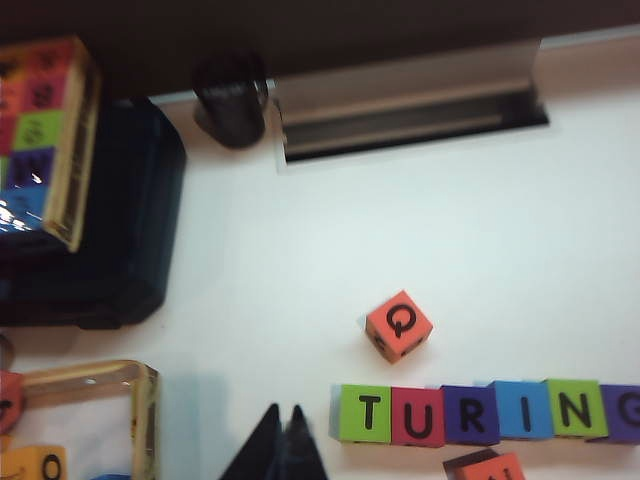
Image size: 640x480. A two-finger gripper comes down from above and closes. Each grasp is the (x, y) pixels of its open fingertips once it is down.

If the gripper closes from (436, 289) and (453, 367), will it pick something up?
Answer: No

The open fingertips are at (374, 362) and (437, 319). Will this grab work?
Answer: Yes

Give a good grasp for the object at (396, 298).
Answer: [[368, 353], [425, 304]]

